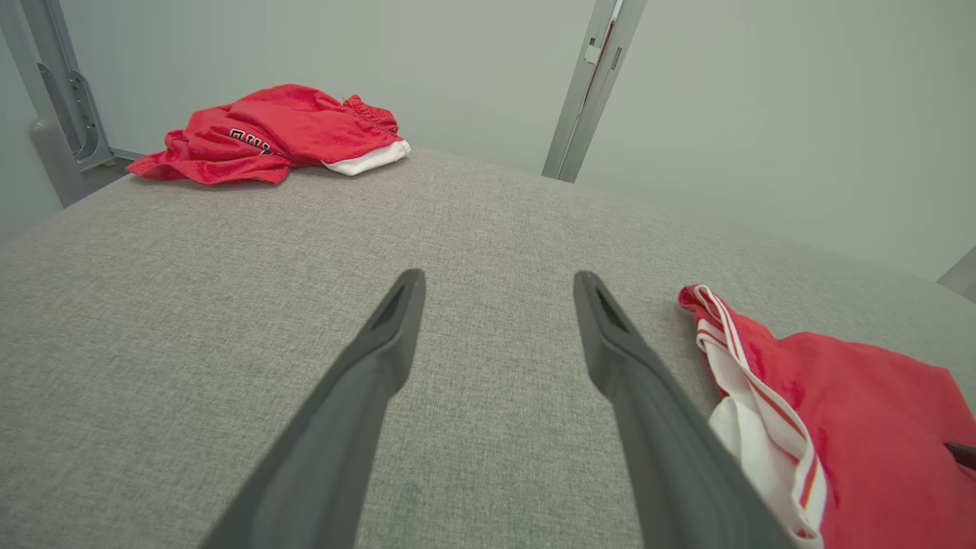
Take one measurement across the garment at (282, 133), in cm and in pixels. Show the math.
Actual size ≈ 23.3 cm
Opposite edges: (166, 148), (395, 120)
Size in the image = √((395 − 166)² + (148 − 120)²) = 231 px
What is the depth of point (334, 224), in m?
0.277
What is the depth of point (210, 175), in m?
0.293
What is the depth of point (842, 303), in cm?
35.1
